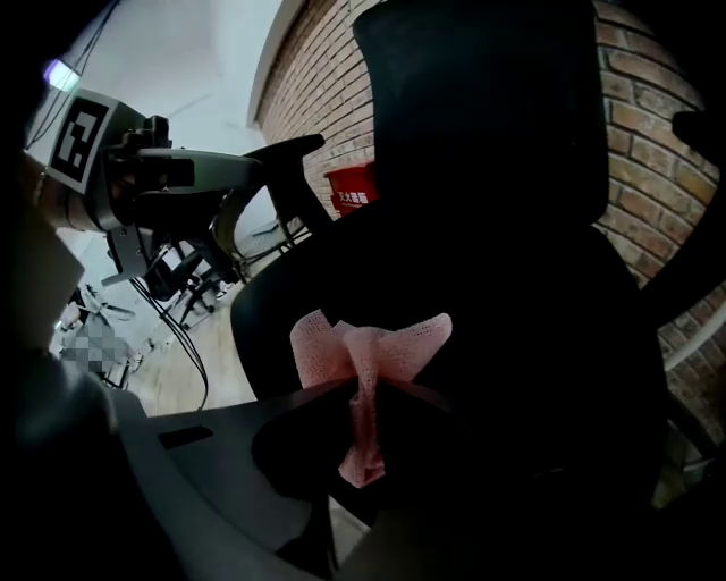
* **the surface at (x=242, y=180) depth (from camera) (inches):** 4
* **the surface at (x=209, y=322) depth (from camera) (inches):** 46
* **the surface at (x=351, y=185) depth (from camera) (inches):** 24
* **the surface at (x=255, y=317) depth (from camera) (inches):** 8
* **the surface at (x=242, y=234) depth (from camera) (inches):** 76
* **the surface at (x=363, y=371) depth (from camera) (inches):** 4
